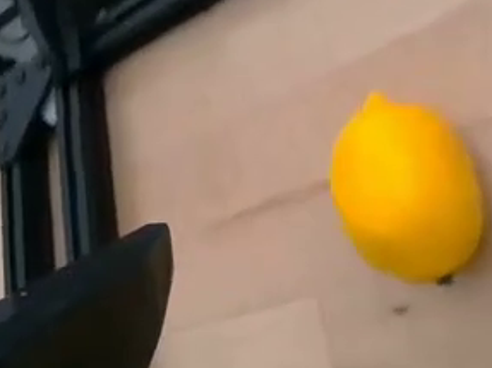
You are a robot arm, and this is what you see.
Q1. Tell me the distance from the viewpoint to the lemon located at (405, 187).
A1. Roughly 7.1 inches.

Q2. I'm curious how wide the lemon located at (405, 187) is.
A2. About 1.9 inches across.

